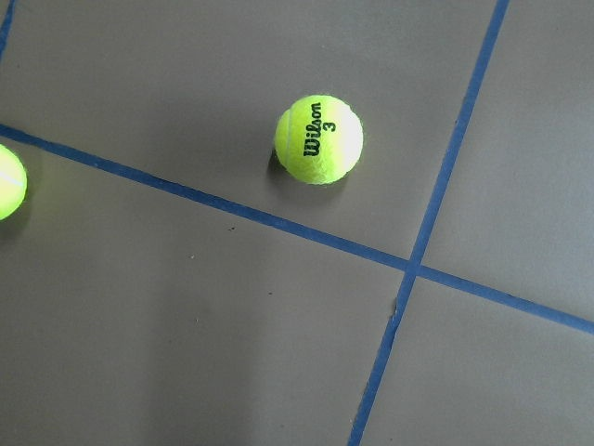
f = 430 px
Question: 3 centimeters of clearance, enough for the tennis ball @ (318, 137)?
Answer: Nope

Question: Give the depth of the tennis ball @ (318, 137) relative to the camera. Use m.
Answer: 0.307 meters from the camera.

